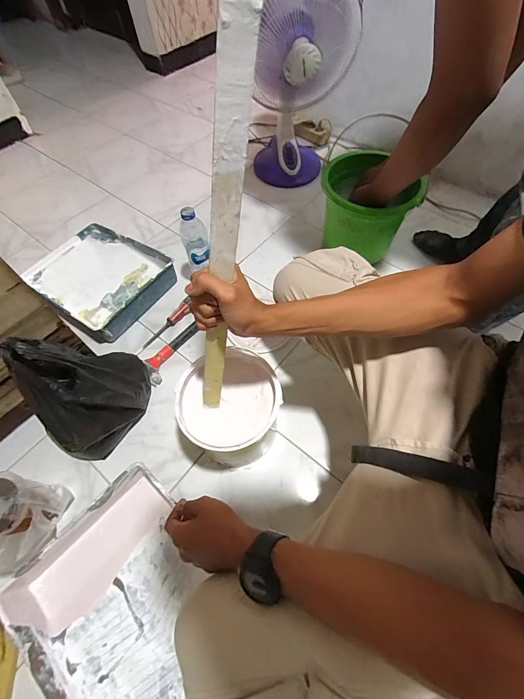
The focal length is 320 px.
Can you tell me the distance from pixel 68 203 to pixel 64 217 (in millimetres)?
75

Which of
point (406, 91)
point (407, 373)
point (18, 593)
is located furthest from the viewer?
point (406, 91)

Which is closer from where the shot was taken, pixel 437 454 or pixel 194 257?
pixel 437 454

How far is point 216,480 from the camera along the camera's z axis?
0.660 meters

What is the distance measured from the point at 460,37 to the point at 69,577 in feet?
3.362

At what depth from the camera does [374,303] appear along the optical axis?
39.5 centimetres

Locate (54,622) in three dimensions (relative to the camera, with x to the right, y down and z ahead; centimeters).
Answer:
(-34.9, 45.7, 55.2)

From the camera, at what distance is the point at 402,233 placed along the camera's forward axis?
1.015m

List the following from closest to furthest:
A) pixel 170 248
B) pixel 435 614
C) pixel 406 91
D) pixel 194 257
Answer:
pixel 435 614 → pixel 194 257 → pixel 170 248 → pixel 406 91

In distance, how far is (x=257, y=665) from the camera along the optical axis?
327 mm

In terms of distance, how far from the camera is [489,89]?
0.442 metres

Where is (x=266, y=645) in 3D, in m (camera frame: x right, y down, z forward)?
(0.005, 0.299, 0.332)

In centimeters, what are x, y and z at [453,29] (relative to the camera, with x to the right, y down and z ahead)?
(24.2, -40.5, 38.2)

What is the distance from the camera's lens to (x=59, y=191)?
118.8cm

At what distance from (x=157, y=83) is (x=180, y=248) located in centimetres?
130.5

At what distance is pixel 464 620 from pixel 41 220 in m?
1.452

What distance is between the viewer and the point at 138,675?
51.0cm

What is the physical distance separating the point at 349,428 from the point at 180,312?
0.517 m

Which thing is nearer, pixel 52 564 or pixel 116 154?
pixel 52 564

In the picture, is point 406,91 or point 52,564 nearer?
point 52,564

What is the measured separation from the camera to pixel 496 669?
0.752 feet

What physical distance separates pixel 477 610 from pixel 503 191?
123.6 centimetres

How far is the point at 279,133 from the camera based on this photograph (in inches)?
44.02
